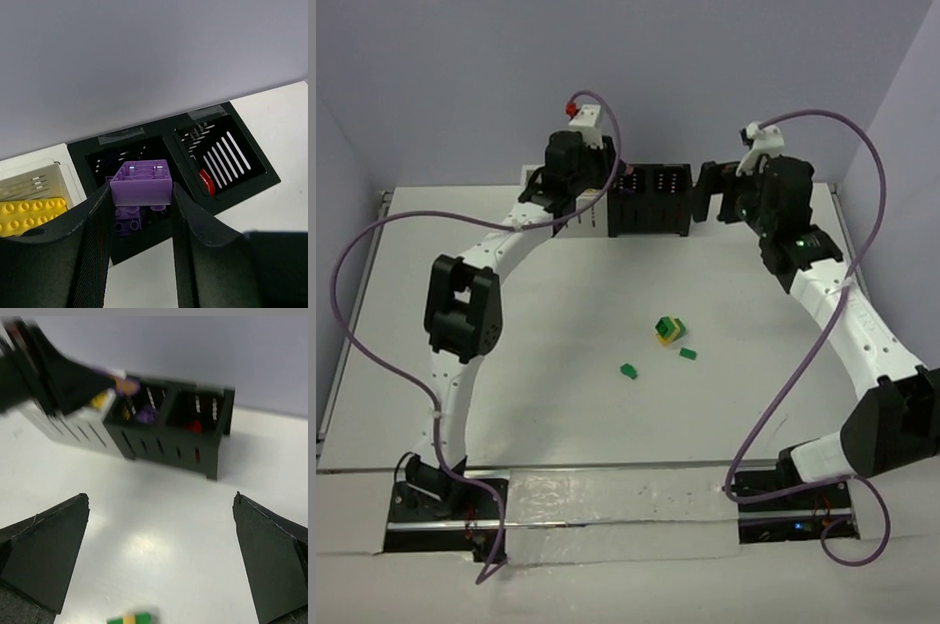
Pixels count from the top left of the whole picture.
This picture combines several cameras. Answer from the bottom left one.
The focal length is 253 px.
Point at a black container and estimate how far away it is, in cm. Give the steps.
Location: (171, 448)
Opposite edges: (157, 462), (178, 381)
Apparent span = sqrt((178 - 157)^2 + (462 - 381)^2) = 84 px
Physical span: about 14.4 cm
Distance from the camera = focal length * physical span / apparent span = 253 * 14.4 / 84 = 43.4 cm
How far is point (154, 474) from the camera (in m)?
0.496
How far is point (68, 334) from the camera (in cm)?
50.4
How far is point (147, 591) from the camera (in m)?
0.405
